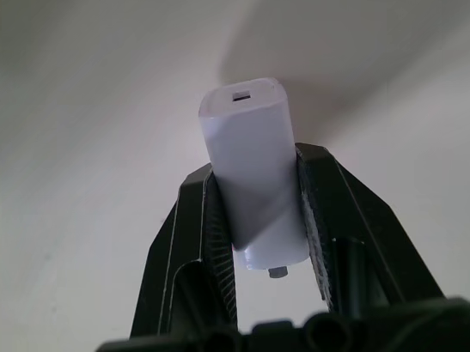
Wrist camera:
gripper aperture needed for the charger?
Answer: Roughly 19 millimeters
What is the true length of the charger, not its size in pixels?
Answer: Roughly 50 millimeters
